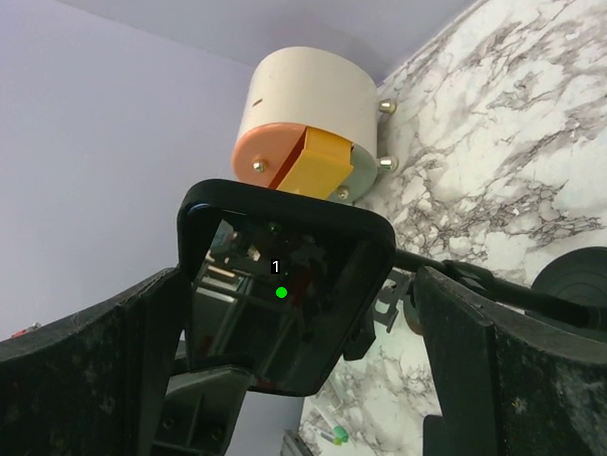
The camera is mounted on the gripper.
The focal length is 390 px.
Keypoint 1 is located 1.4 centimeters from the end effector's fingertips.
